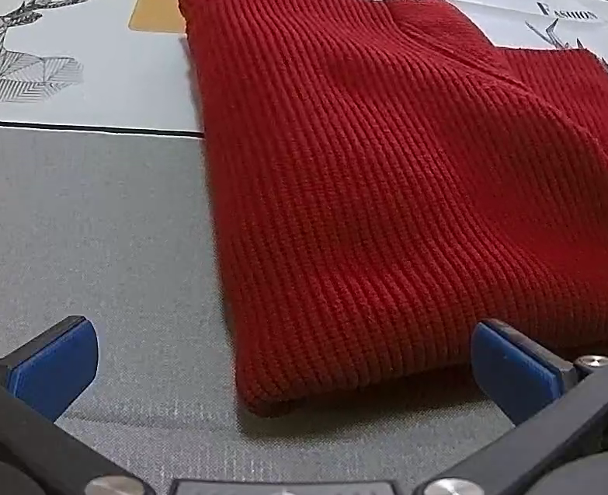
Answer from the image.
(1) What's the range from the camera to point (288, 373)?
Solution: Approx. 25.2 cm
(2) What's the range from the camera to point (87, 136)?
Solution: Approx. 37.6 cm
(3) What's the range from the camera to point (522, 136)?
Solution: Approx. 29.5 cm
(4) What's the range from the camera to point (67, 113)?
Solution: Approx. 38.7 cm
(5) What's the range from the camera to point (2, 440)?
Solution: Approx. 7.0 cm
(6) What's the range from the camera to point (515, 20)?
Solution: Approx. 55.8 cm
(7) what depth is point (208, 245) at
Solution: Approx. 33.8 cm
